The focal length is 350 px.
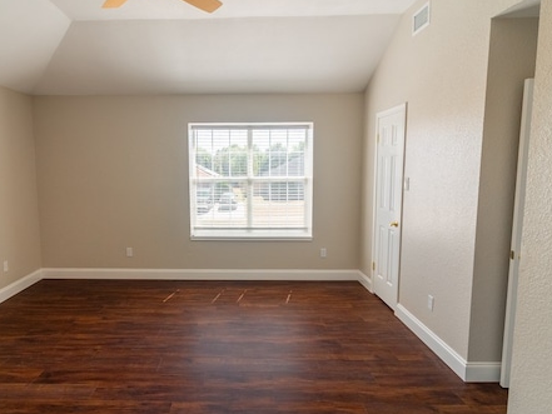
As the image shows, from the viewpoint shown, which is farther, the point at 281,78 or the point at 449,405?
the point at 281,78

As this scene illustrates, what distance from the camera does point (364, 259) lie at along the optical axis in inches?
185

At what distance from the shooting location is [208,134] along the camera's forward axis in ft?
15.2

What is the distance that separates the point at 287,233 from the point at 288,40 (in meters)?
2.38

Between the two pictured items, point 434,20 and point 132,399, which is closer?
point 132,399

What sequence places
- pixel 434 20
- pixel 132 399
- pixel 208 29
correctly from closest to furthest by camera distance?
pixel 132 399
pixel 434 20
pixel 208 29

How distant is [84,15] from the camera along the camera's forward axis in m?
3.21

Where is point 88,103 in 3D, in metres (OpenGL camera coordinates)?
(-2.49, 1.37, -4.36)

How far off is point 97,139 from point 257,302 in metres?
2.96

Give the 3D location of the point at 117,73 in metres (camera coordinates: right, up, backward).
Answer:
(-1.90, 1.59, -3.98)

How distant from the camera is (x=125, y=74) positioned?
4017 mm

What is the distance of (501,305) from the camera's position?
265 cm

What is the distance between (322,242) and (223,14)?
9.69 ft

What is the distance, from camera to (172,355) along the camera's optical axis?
8.97 feet

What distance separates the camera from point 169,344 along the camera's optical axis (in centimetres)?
291

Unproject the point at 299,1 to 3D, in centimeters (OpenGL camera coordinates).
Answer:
(19, 182, -322)

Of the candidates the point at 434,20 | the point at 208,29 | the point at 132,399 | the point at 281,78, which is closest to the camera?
the point at 132,399

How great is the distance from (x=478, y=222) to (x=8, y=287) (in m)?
4.73

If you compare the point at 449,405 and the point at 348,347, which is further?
the point at 348,347

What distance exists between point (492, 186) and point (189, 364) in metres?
2.48

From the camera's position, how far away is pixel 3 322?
10.3 ft

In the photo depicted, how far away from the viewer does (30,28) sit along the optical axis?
10.0 feet

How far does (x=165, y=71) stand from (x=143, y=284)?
2.70m
